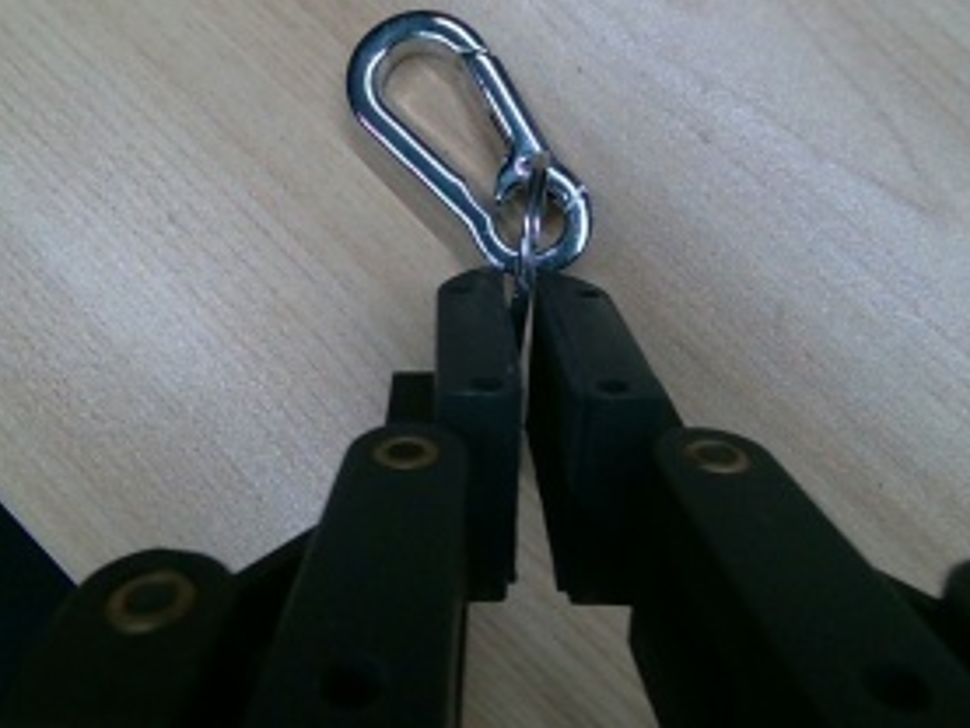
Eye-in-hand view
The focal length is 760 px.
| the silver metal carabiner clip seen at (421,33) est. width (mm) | 19 |
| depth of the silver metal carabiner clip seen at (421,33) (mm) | 122 |
